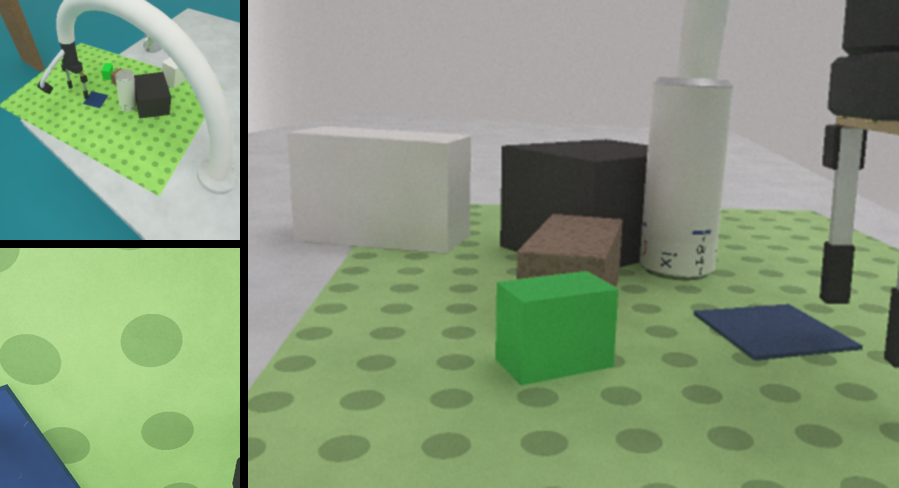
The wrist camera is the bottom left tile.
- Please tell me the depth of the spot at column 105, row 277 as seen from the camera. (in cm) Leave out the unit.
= 10.7
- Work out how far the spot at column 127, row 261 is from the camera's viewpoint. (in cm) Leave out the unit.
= 10.4
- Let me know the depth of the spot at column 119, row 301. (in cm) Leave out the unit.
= 11.0
